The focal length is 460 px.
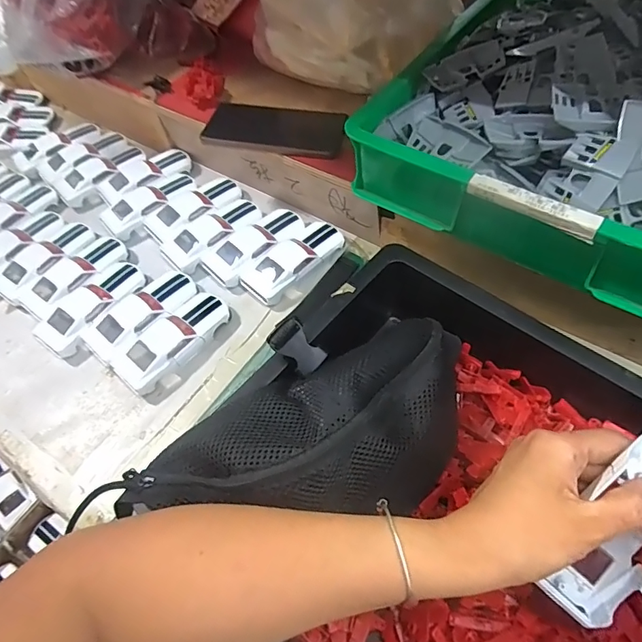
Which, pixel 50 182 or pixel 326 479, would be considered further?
pixel 50 182

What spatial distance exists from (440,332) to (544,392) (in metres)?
0.111

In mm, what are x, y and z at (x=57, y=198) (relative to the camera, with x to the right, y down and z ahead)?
(-357, -166, 628)

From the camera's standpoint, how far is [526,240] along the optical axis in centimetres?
41.9

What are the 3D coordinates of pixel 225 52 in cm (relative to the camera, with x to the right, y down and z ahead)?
(-12.9, -36.2, 62.4)

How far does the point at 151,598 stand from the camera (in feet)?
0.792

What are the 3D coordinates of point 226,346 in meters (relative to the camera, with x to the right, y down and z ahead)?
(-0.102, 0.027, 0.496)

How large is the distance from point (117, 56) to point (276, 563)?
653 mm

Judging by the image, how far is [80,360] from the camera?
0.505 metres

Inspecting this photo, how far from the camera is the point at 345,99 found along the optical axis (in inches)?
22.36

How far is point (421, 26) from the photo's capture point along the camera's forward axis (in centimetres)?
50.3

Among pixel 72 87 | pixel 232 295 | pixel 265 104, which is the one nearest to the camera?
pixel 232 295

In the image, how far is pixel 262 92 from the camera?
1.969ft

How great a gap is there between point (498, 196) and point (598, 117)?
3.93 inches

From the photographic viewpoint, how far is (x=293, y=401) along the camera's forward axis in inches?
13.77

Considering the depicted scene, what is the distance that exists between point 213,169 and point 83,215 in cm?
18.2

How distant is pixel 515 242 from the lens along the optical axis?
0.429 metres

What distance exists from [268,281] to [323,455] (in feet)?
0.838

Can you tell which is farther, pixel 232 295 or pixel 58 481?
pixel 232 295

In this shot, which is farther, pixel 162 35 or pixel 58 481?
pixel 162 35

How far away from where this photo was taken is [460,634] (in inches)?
12.45

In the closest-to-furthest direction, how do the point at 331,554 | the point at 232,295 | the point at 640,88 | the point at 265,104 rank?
1. the point at 331,554
2. the point at 640,88
3. the point at 232,295
4. the point at 265,104

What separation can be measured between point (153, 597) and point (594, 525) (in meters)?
0.236
